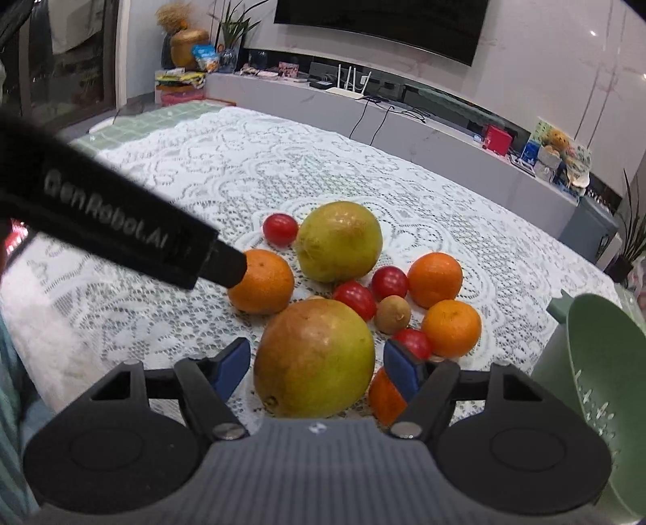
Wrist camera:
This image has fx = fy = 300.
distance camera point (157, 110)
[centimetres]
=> Looks like 55.1 centimetres.
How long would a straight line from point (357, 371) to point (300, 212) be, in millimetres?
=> 212 millimetres or so.
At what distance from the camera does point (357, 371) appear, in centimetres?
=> Maybe 14.1 centimetres.
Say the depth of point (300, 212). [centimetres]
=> Close to 31.7 centimetres.
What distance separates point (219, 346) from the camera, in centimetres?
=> 18.8 centimetres or so.
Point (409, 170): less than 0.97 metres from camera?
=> yep
